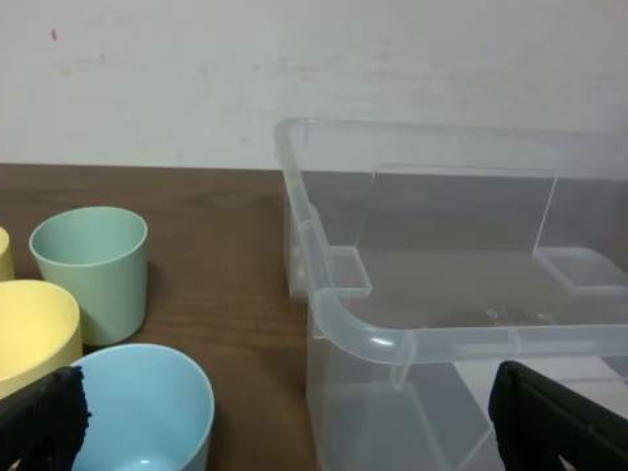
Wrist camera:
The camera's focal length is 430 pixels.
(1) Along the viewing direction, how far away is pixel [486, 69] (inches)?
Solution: 22.7in
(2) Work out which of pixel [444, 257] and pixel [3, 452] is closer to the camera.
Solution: Pixel [3, 452]
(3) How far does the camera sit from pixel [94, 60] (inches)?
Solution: 19.4in
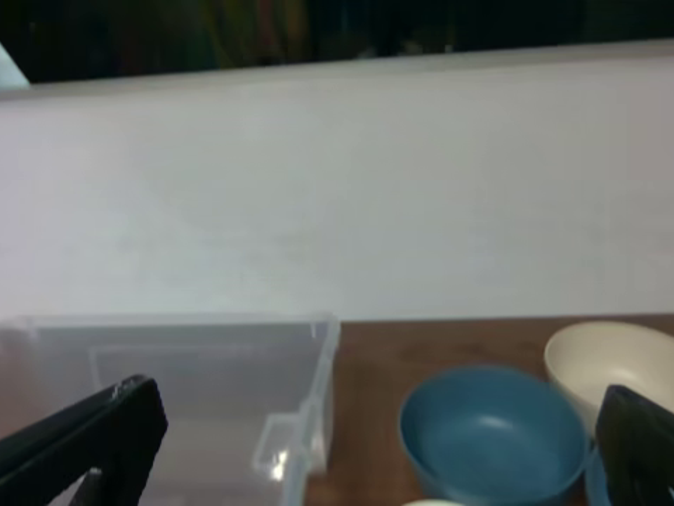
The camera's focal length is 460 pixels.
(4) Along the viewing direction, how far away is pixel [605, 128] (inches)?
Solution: 21.1in
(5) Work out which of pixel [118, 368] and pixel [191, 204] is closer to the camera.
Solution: Pixel [118, 368]
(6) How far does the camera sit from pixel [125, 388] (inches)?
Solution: 3.4in
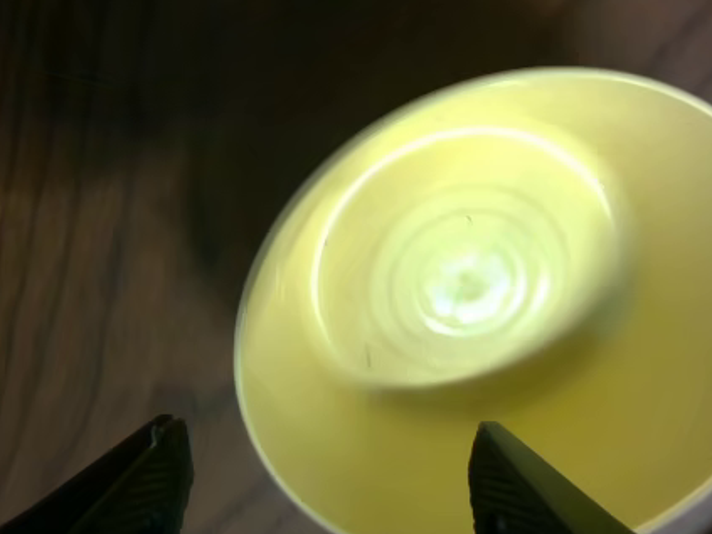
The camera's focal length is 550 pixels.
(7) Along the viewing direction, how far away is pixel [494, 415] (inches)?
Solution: 6.3in
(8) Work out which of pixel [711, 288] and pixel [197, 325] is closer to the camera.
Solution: Pixel [711, 288]
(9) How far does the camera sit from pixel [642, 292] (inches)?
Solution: 5.9in
